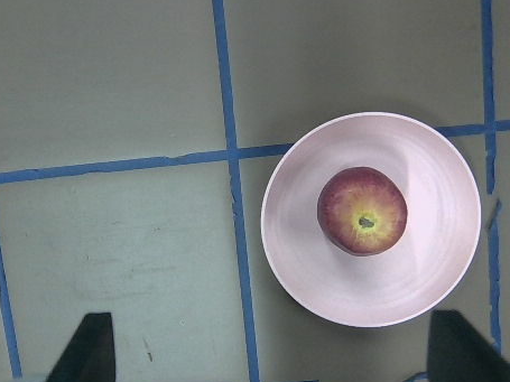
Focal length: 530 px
Could you estimate how far the wide pale pink plate at pixel (383, 289) is from the camera? Around 50.4 cm.
How wide is the red apple at pixel (361, 203), for grasping purposes? 7.4 cm wide.
What is the distance between the camera and the red apple at pixel (361, 203)? 42.8 cm or so.
